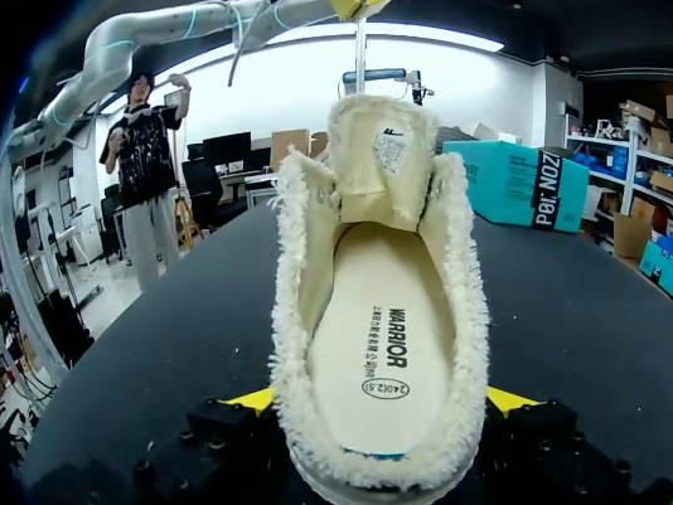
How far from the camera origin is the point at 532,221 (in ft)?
1.236

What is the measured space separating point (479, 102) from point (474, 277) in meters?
3.854

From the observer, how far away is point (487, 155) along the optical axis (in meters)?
0.391

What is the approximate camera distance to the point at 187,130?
9.639ft

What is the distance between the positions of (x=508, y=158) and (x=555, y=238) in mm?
161

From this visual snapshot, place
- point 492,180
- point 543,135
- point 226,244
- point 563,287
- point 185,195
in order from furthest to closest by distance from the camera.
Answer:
1. point 543,135
2. point 185,195
3. point 492,180
4. point 226,244
5. point 563,287

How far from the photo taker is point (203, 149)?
2.455 meters

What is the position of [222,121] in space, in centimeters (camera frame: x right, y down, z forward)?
(-152.9, -172.6, 293.1)

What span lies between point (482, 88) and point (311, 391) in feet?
13.082

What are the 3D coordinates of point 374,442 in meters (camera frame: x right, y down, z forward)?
(0.009, 0.053, 0.060)

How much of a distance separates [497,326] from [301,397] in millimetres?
145

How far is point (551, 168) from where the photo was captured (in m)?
0.334

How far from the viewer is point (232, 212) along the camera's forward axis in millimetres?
2263

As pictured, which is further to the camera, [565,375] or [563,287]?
[563,287]

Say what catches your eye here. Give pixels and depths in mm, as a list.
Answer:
- tongue (376, 156): 144 mm

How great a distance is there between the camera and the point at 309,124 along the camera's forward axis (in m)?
2.951

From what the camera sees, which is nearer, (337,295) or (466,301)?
(466,301)

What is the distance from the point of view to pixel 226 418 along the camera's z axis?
2.45 inches
